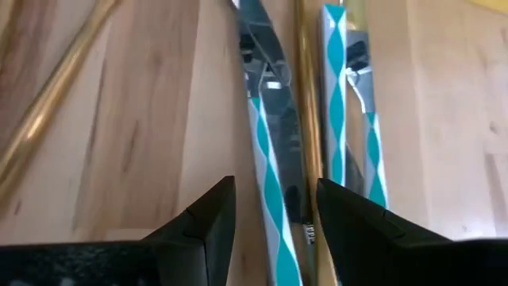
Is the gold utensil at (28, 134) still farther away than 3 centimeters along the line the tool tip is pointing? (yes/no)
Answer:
No.
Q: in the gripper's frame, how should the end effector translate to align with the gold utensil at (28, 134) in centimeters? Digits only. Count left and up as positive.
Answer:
+11.4, +1.9
